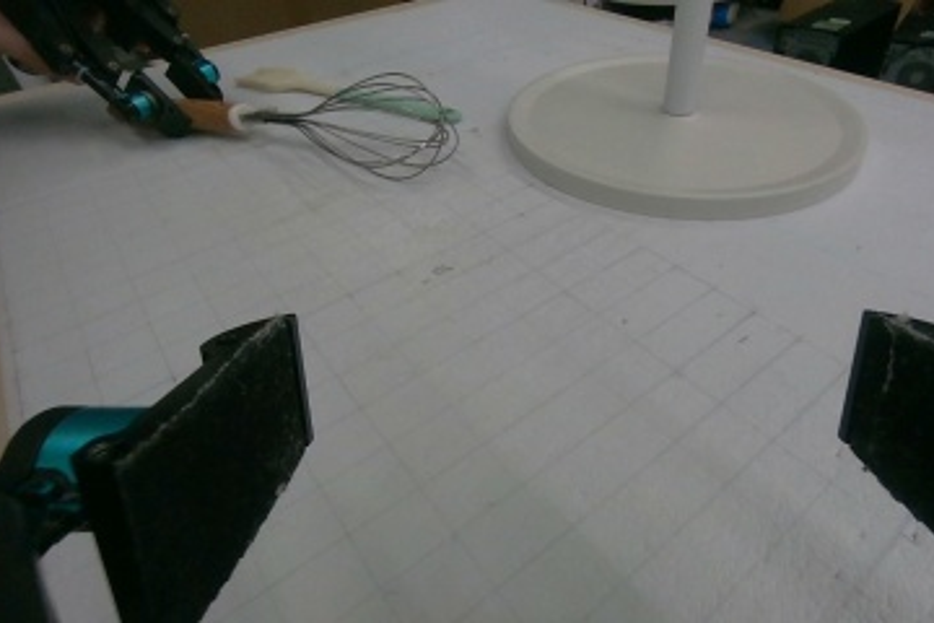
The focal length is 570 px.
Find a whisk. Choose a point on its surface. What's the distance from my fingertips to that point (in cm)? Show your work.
Where the fingertips would meet: pixel (558, 343), depth ≈ 11.2 cm
Whisk: pixel (390, 141), depth ≈ 35.3 cm
Ahead = object depth − fingertip depth = 35.3 − 11.2 = 24.1 cm
Right of the fingertips ≈ -8.6 cm
Down from the fingertips ≈ -11.2 cm
Total distance = √(ahead² + right² + down²) = √(24.1² + (-8.6)² + (-11.2)²) = 27.9 cm
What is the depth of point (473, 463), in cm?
17.7
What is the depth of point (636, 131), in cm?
32.4
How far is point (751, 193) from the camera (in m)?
0.268
